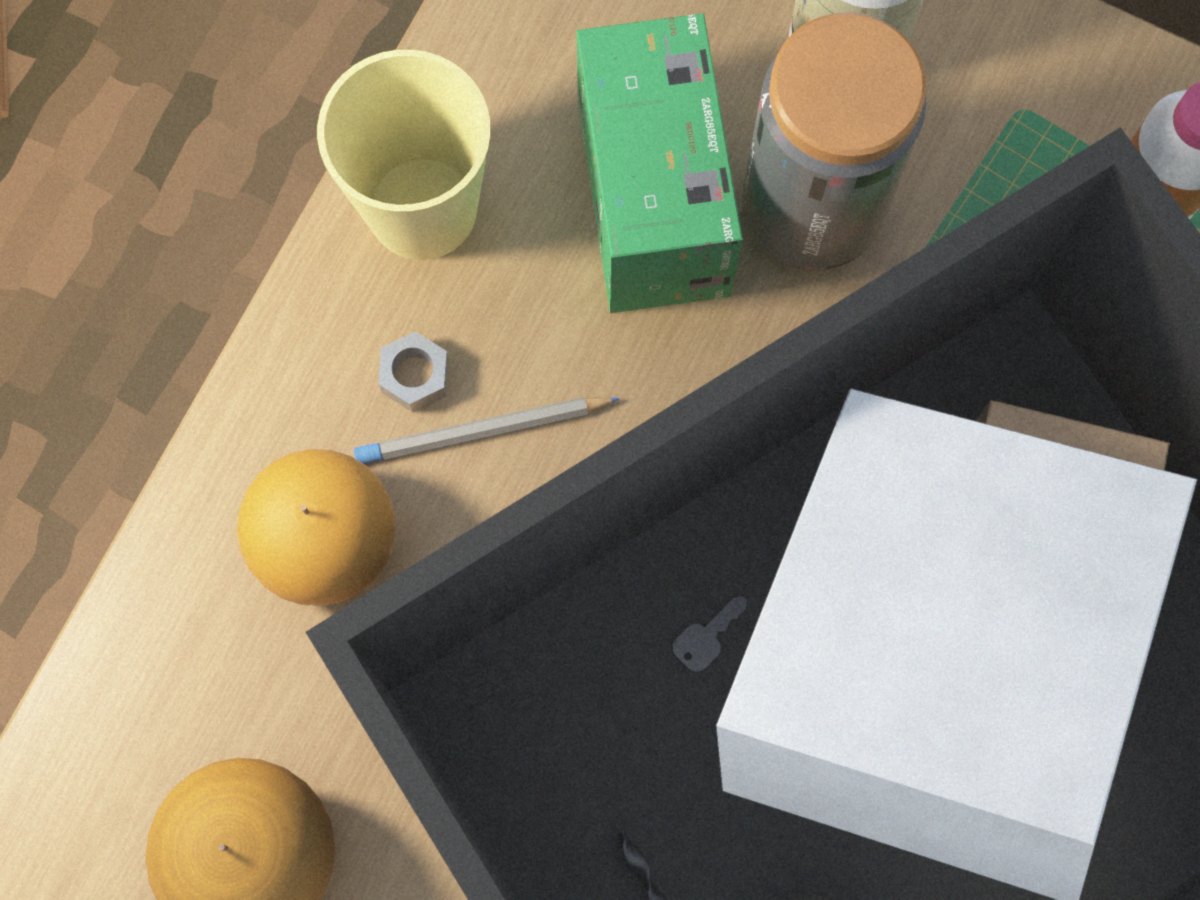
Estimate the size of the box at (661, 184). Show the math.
True size ≈ 13.9 cm
Edge pixels: (637, 22), (680, 303)
Size in pixels = √((680 - 637)² + (303 - 22)²) = 284 px
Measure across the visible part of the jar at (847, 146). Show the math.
True size ≈ 7.0 cm
Edge pixels: (757, 116), (906, 166)
Size in pixels = √((906 - 757)² + (166 - 116)²) = 157 px
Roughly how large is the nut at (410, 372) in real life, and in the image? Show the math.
True size ≈ 3.6 cm
Edge pixels: (380, 387), (447, 355)
Size in pixels = √((447 - 380)² + (387 - 355)²) = 74 px
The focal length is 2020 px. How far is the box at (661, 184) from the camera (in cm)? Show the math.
Depth = focal length · true size / size in pixels = 2020 · 13.9 / 284 = 98.9 cm
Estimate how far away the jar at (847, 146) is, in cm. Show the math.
Depth = focal length · true size / size in pixels = 2020 · 7.0 / 157 = 90.1 cm
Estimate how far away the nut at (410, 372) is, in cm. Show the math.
Depth = focal length · true size / size in pixels = 2020 · 3.6 / 74 = 98.3 cm
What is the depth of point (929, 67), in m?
1.046
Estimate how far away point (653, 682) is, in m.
0.966
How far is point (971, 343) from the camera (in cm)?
100.6
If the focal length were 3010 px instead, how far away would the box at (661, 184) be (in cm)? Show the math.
Depth = focal length · true size / size in pixels = 3010 · 13.9 / 284 = 147.3 cm
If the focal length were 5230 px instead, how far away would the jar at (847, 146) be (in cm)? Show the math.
Depth = focal length · true size / size in pixels = 5230 · 7.0 / 157 = 233.2 cm
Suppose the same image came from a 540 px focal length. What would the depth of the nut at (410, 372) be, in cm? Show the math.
Depth = focal length · true size / size in pixels = 540 · 3.6 / 74 = 26.3 cm
